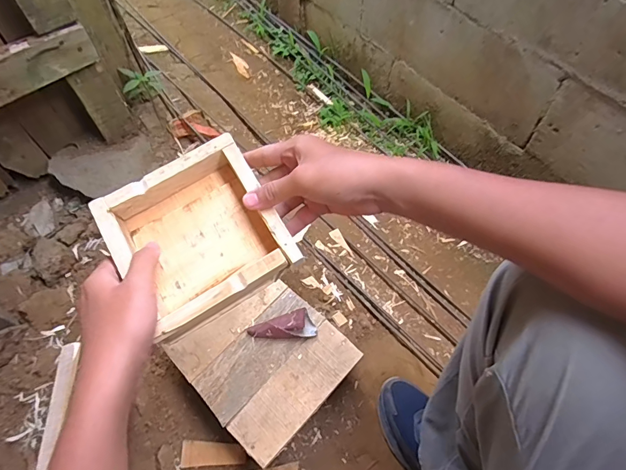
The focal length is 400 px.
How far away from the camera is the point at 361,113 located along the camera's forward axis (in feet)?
4.15

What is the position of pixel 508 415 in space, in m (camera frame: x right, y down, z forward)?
(0.181, 0.167, 0.374)

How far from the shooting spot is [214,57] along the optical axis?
145.3 centimetres

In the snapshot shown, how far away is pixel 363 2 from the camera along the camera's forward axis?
1.10 meters

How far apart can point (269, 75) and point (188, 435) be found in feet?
3.81

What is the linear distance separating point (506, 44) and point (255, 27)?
40.51 inches

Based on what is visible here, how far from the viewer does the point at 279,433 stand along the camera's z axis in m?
0.62

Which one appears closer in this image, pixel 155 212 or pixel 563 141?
pixel 155 212

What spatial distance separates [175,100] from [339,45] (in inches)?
21.75

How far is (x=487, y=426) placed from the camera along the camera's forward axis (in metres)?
0.40

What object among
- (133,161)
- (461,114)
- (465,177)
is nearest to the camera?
(465,177)

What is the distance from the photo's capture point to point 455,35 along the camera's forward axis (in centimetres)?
91.0

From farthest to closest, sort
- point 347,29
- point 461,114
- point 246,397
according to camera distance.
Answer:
point 347,29
point 461,114
point 246,397

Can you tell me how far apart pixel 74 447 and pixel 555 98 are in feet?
2.99

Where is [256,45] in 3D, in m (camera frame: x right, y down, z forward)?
(-0.213, -0.708, 1.502)

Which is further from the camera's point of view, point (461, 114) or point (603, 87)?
point (461, 114)

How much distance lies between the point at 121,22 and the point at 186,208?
35.14 inches

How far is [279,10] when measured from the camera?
146.3cm

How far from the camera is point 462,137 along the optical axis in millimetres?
1033

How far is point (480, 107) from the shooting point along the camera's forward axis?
94.7cm

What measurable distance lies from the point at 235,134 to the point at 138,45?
0.61 meters

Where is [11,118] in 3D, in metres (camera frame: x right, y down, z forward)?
(-0.740, -0.286, 0.982)

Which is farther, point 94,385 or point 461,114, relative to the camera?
point 461,114
